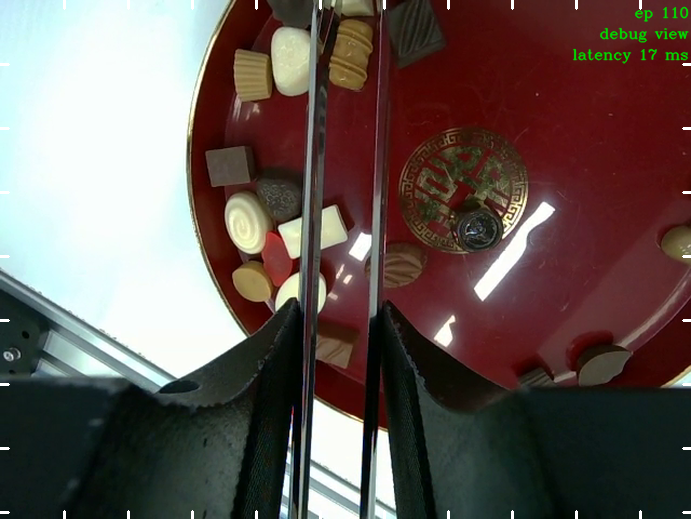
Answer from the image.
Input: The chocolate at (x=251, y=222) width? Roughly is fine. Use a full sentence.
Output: Side to side, the width of the chocolate at (x=251, y=222) is about 1 inch.
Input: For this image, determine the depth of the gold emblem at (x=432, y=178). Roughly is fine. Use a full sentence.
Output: Along the camera's viewing axis, the gold emblem at (x=432, y=178) is 9 inches out.
